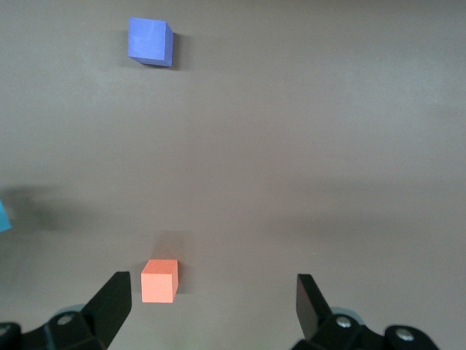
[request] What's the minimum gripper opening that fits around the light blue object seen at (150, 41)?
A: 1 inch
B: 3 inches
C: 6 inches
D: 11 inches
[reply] B: 3 inches
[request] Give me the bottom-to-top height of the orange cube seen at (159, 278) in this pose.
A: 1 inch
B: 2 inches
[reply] B: 2 inches
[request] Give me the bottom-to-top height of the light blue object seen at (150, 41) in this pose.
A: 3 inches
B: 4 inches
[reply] A: 3 inches
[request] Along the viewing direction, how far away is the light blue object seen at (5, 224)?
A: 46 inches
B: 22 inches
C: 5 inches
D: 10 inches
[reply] B: 22 inches
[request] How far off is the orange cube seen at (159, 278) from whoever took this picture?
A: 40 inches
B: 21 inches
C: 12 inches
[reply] B: 21 inches
